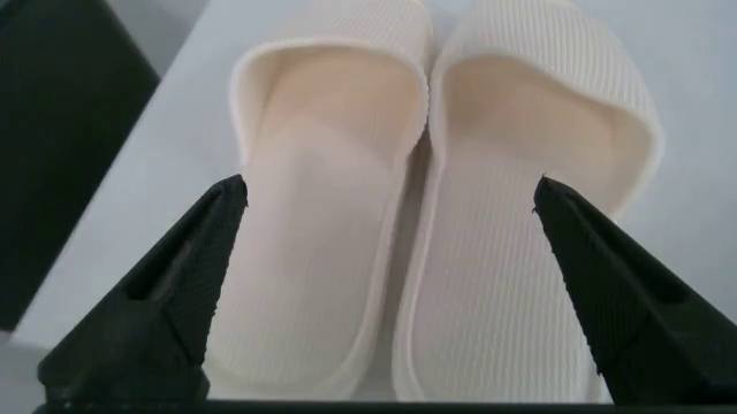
### What is the depth value of pixel column 180, row 145 in metres? Return JSON.
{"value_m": 0.230}

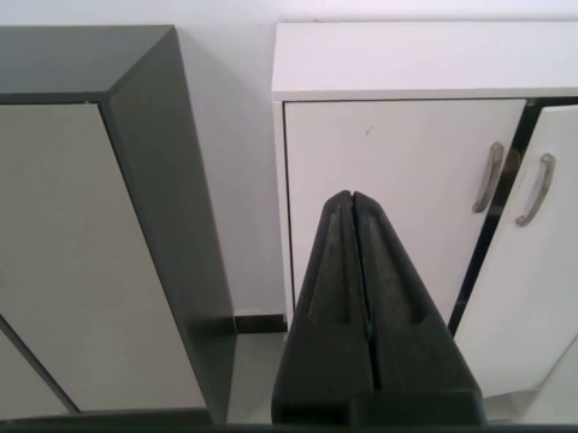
### What is the depth value of pixel column 75, row 184 in metres? Return JSON.
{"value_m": 0.512}

